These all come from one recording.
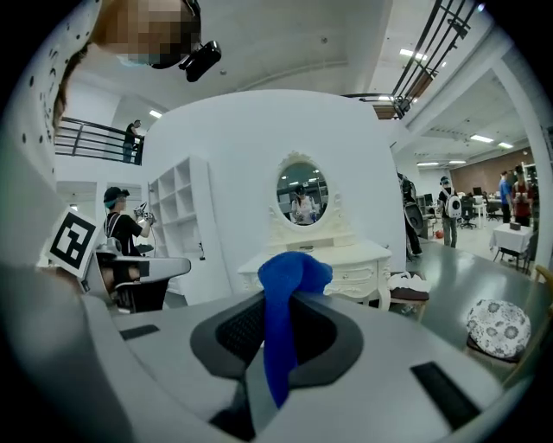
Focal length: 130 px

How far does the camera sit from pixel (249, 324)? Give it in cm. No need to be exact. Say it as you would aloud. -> seven centimetres
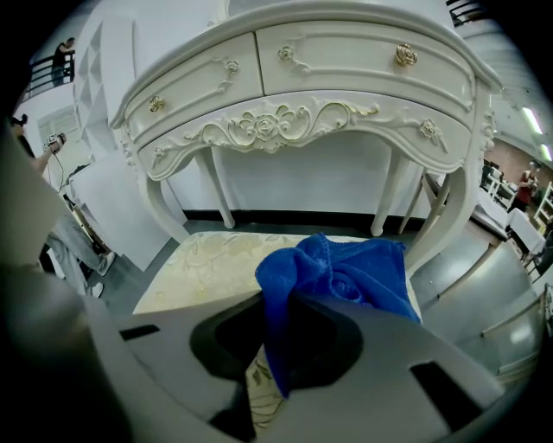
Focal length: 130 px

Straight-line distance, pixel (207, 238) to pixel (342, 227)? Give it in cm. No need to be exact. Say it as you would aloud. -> seventy-eight centimetres
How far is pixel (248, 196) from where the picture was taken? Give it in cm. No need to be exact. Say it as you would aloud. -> seventy-nine centimetres
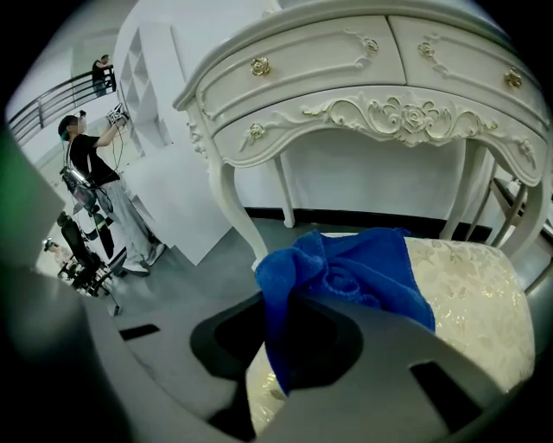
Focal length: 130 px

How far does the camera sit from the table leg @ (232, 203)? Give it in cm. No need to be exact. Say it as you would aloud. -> forty centimetres
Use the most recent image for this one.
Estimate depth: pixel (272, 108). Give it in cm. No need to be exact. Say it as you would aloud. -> seventeen centimetres
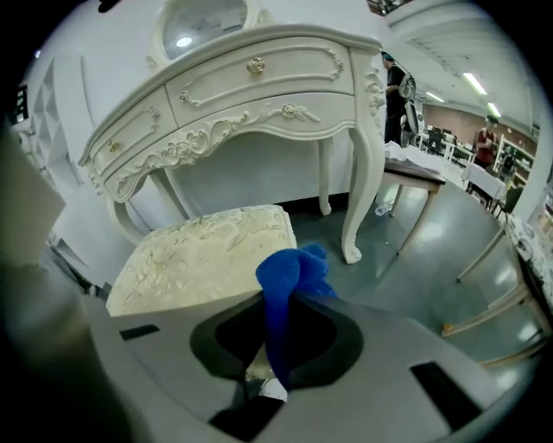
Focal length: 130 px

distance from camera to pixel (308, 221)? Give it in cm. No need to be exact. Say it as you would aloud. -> eighty-two centimetres
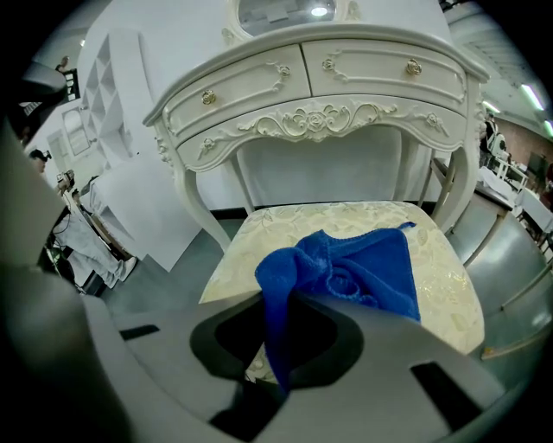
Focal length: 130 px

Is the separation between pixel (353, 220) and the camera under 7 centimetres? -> no
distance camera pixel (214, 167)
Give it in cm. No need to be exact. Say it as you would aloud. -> thirty-one centimetres
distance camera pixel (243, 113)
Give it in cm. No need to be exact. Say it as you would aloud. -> twenty-two centimetres
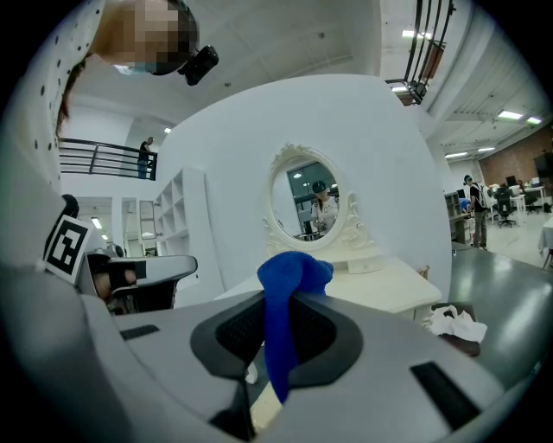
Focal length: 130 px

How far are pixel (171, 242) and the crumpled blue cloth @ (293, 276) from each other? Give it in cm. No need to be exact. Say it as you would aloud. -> one hundred ninety-three centimetres
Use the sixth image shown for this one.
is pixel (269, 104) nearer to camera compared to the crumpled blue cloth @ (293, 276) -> no
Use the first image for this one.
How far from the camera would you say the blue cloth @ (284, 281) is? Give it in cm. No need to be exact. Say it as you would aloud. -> ten centimetres
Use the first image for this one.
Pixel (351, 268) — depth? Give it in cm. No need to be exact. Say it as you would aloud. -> sixty-five centimetres
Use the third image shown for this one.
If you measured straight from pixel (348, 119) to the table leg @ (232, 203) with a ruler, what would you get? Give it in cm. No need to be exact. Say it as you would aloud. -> thirty-seven centimetres
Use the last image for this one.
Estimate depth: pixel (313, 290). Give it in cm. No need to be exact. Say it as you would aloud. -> ten centimetres
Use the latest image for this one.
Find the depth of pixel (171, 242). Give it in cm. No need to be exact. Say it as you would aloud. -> one hundred forty centimetres
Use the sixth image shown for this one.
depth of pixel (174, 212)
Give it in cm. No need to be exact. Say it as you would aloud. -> one hundred nineteen centimetres
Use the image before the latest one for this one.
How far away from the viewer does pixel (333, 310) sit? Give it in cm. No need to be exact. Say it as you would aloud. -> seven centimetres
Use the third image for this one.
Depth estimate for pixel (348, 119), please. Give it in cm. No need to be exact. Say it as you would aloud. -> fifteen centimetres
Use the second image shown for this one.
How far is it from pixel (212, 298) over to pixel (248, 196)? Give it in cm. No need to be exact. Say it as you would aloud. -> seventy-three centimetres
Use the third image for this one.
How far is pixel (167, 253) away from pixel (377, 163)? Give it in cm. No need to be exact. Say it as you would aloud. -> one hundred eighty-three centimetres
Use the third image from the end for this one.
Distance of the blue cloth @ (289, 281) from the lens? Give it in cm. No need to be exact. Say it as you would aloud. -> ten centimetres
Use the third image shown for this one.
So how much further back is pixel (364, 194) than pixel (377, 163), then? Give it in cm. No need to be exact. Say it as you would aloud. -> twelve centimetres
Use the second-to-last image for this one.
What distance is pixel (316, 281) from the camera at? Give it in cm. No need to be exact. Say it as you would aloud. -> ten centimetres
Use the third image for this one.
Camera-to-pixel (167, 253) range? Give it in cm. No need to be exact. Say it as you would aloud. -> one hundred ten centimetres
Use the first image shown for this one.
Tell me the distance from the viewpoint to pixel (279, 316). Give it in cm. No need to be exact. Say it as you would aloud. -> nine centimetres
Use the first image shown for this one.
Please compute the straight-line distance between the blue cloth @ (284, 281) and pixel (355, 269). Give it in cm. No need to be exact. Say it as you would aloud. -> seventy-one centimetres
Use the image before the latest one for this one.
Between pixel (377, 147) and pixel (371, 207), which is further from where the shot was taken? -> pixel (377, 147)
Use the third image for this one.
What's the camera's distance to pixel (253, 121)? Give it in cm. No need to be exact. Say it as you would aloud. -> nineteen centimetres
